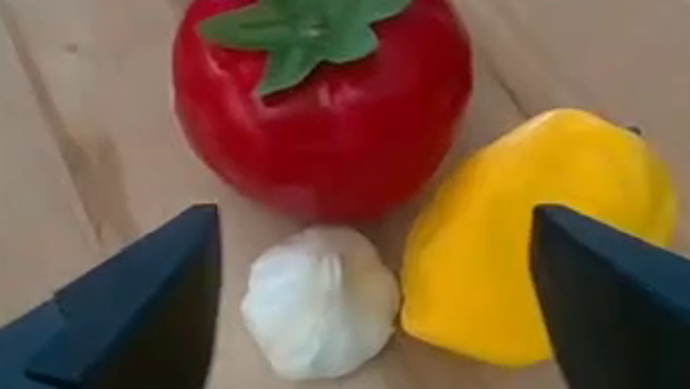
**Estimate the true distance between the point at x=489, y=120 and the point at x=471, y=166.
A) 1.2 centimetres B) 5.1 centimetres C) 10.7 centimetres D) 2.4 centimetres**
B) 5.1 centimetres

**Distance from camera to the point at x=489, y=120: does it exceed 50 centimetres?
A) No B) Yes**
A) No

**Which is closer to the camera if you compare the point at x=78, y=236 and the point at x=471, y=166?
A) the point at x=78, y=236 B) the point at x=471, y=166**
B) the point at x=471, y=166

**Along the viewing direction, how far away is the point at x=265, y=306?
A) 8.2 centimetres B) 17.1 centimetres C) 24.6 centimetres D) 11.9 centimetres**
B) 17.1 centimetres

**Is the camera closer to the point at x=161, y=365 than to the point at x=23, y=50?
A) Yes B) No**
A) Yes

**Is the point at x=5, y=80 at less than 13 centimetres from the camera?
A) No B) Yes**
A) No

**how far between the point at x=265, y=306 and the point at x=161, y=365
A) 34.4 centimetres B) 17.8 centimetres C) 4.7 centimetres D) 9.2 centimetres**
D) 9.2 centimetres

